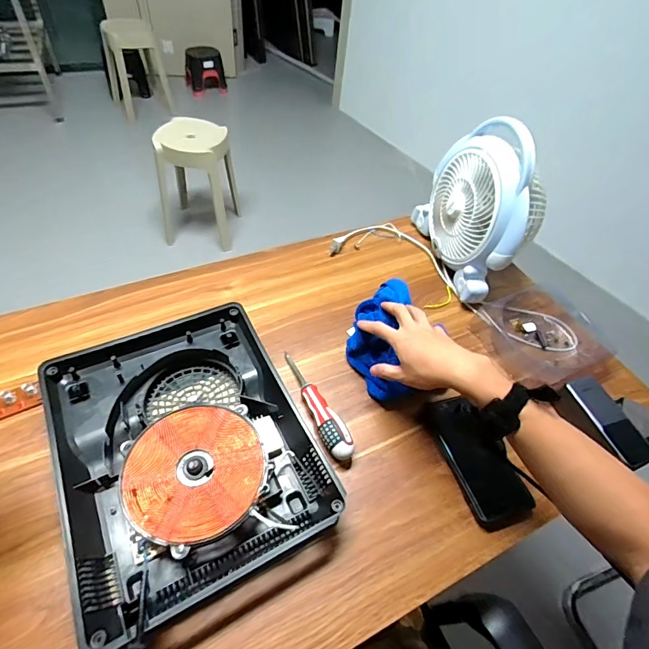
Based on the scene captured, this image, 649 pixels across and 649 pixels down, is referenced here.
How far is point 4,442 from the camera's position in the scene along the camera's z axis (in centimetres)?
52.7

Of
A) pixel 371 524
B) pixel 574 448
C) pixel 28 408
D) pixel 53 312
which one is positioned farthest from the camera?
pixel 53 312

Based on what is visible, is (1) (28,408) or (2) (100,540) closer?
(2) (100,540)

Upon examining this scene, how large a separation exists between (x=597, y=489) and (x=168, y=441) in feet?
1.49

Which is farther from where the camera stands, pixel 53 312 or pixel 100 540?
pixel 53 312

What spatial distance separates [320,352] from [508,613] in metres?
0.42

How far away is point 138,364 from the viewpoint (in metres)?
0.57

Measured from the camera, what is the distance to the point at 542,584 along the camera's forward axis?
4.089 ft

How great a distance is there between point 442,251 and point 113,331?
58.3 centimetres

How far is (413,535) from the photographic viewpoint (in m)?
0.50

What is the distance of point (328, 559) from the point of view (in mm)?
466

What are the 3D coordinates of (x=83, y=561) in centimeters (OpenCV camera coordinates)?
(-24.4, 23.9, 42.4)

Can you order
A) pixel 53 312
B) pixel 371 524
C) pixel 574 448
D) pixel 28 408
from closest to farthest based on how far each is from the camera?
pixel 574 448
pixel 371 524
pixel 28 408
pixel 53 312

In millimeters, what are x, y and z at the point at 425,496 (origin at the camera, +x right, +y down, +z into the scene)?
(127, 218, 530)

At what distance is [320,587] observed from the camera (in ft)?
1.48

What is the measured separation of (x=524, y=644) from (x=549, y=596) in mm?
921

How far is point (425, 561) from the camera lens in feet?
1.59

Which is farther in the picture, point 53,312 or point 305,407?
point 53,312

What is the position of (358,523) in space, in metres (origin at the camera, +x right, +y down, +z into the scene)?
(0.040, 0.236, 0.498)

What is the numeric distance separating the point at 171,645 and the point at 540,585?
4.095 feet

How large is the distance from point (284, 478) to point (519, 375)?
40.9 cm

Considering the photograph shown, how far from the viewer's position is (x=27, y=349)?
0.61 m

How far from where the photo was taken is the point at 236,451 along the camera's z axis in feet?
1.60
